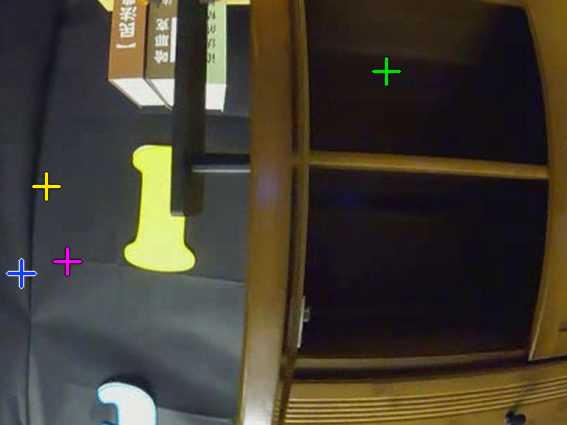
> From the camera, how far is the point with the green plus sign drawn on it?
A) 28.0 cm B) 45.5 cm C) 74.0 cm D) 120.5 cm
C
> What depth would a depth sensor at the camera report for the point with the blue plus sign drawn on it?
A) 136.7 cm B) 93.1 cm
B
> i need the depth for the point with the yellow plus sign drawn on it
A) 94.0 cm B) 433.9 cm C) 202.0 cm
A
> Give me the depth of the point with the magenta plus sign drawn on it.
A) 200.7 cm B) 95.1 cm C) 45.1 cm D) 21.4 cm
B
